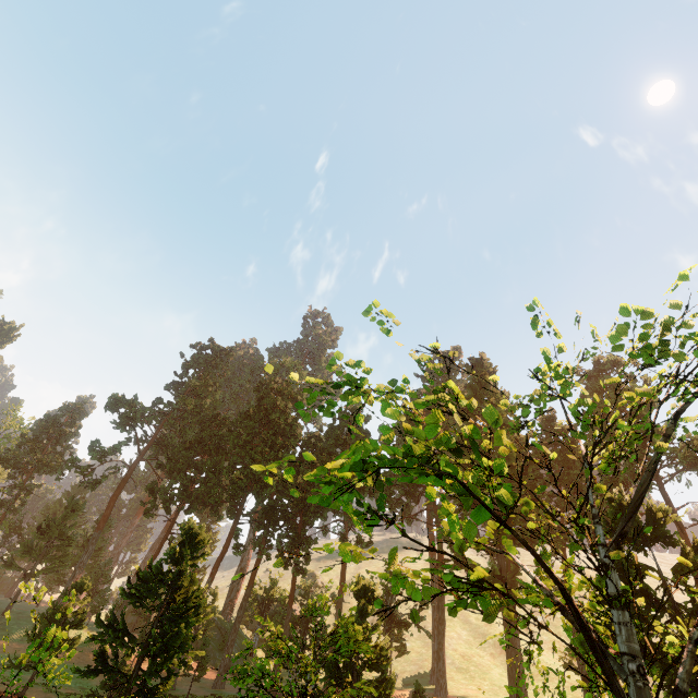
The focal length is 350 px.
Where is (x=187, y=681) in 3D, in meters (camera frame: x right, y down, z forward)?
(-14.65, 30.05, 31.58)

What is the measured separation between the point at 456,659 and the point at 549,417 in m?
28.8

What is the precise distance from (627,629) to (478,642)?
50.1 m

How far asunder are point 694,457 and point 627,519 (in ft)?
97.0

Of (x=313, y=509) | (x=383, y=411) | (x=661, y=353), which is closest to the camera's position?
(x=661, y=353)

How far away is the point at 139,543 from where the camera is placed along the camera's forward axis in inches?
2783

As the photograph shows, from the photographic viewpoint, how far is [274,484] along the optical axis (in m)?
34.7

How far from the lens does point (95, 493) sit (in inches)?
3051

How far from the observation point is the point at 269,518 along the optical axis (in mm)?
38469

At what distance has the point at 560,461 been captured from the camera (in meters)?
32.9

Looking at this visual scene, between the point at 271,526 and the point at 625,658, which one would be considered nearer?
the point at 625,658

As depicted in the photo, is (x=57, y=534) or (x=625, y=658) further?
(x=57, y=534)

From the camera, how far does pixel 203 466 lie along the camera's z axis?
39562mm

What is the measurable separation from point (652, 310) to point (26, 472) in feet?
221

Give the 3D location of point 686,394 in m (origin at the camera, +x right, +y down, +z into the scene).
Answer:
(5.21, 0.70, 5.39)

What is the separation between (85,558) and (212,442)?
51.0 ft

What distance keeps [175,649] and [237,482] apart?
20444mm

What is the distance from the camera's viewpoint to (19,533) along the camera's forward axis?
4734 centimetres

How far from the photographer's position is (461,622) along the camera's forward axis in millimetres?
48281

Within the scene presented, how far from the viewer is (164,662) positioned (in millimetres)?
13609

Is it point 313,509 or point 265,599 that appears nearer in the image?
point 313,509

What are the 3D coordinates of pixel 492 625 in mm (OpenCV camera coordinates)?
(19160, 36936, 46625)

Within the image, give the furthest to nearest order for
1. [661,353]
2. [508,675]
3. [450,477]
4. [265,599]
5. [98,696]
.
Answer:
[265,599] > [508,675] > [98,696] > [450,477] > [661,353]
